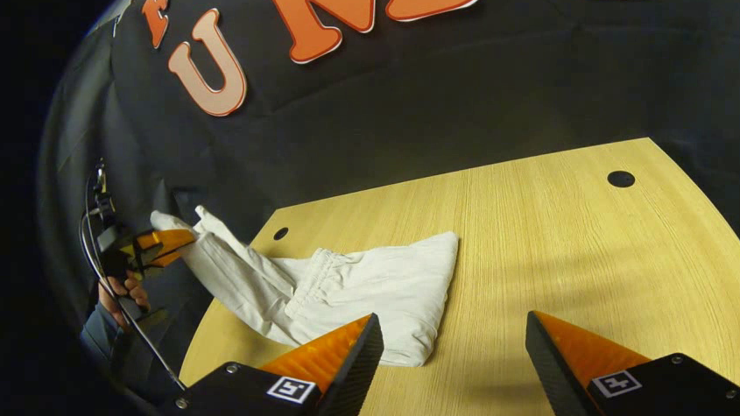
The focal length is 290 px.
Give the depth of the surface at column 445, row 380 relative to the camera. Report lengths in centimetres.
About 28.0 centimetres.
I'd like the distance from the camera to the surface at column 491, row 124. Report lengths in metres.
About 0.505 metres.
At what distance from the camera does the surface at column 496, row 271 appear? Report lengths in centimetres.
About 37.3 centimetres.
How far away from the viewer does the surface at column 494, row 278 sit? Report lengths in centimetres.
About 36.6 centimetres.
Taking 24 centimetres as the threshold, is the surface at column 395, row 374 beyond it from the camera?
Yes.
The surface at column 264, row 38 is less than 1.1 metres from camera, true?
Yes.
